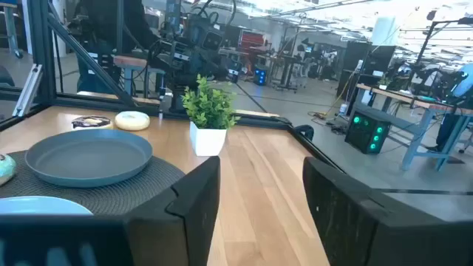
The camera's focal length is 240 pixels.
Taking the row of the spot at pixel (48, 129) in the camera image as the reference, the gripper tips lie below it.
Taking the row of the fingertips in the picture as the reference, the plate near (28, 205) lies below it.
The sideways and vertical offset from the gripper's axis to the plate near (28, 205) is 26.8 cm left and 13.1 cm down.
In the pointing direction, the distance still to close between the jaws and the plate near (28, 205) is 14.8 cm.
